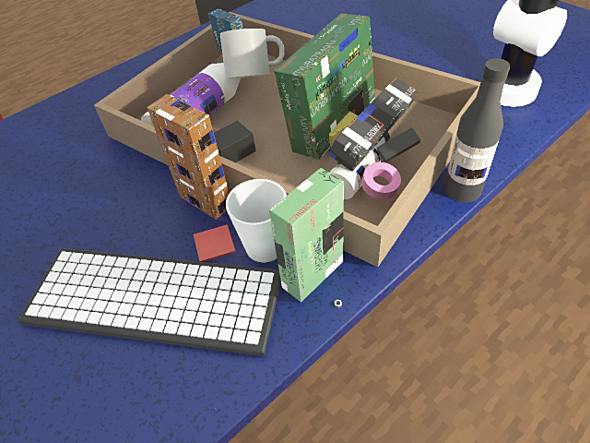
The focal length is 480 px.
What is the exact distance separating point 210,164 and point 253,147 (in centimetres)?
17.6

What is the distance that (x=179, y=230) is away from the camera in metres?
0.781

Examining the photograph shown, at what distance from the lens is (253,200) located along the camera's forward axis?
0.715 meters

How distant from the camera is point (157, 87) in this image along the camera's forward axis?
3.251ft

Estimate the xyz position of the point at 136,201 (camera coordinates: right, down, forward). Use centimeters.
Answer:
(-27.4, -3.4, 83.0)

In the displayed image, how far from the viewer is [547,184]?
1.818m

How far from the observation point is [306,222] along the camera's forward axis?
1.870 feet

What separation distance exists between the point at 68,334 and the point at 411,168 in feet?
1.963

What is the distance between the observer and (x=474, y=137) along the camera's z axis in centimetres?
67.8

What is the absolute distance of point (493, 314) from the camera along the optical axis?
1.487 metres

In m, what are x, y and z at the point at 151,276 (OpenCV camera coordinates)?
(-0.211, 0.081, 0.704)

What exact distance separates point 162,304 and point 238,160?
1.027ft

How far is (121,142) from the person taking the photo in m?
0.937

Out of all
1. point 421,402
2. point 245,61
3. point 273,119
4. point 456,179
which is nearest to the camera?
point 456,179

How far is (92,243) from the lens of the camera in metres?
0.776

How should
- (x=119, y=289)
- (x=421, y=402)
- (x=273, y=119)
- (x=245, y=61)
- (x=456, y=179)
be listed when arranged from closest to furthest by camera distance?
(x=119, y=289) → (x=456, y=179) → (x=245, y=61) → (x=273, y=119) → (x=421, y=402)

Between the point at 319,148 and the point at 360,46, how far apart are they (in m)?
0.195

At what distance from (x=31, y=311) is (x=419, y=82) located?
2.510 feet

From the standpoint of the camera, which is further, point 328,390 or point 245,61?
point 328,390

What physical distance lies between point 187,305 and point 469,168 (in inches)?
18.11

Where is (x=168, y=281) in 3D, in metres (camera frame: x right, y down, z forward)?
(-0.185, 0.087, 0.698)

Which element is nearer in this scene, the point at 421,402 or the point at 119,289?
the point at 119,289

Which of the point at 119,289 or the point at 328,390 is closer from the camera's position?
the point at 119,289
